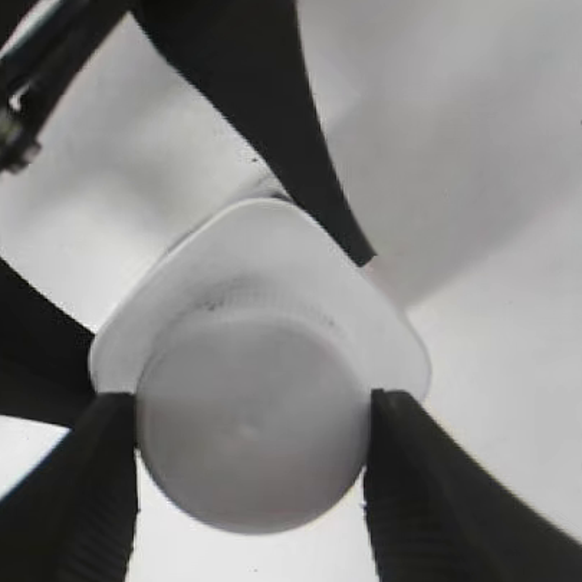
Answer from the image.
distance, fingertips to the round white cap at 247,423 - 0.7 cm.
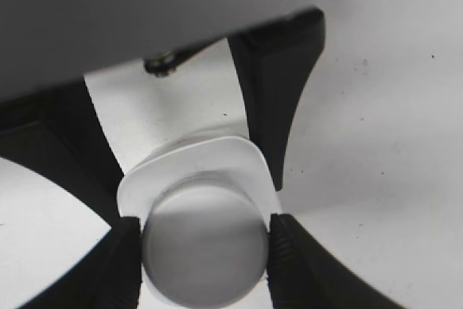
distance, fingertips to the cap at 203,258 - 0.4 cm.
